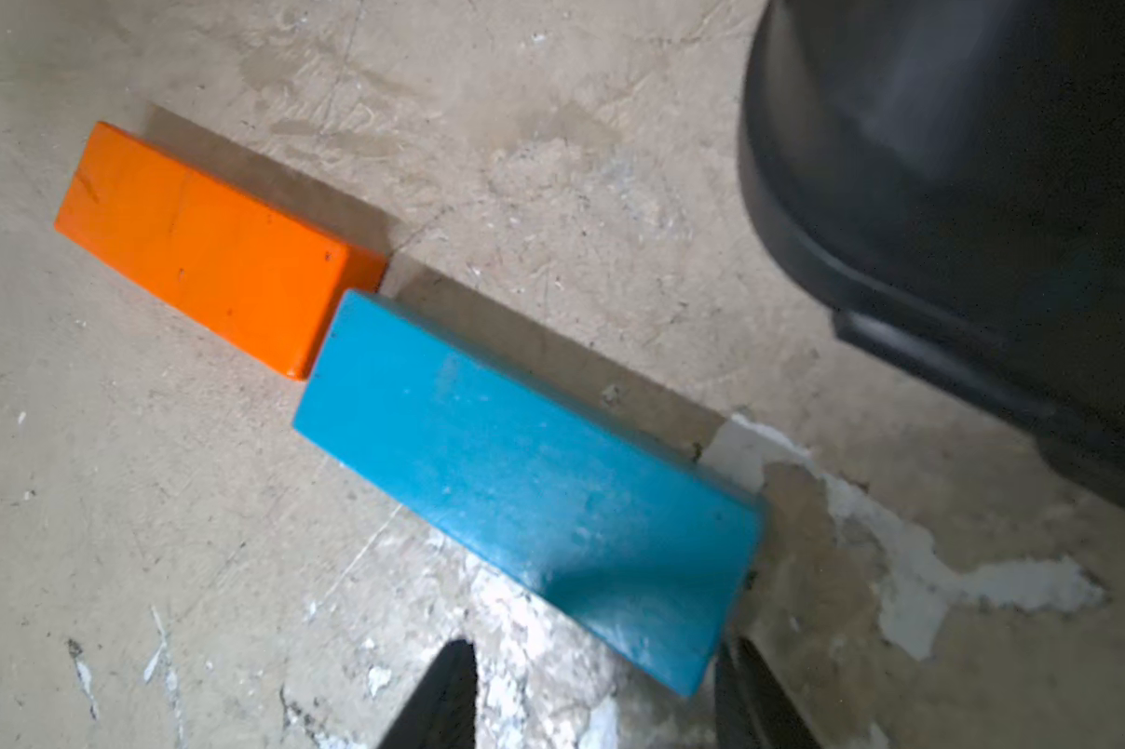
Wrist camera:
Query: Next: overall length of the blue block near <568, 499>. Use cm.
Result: 8.8 cm
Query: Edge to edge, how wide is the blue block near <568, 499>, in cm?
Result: 3.0 cm
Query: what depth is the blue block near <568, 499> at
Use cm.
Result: 10.5 cm
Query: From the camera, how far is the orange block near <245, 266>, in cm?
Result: 13.7 cm
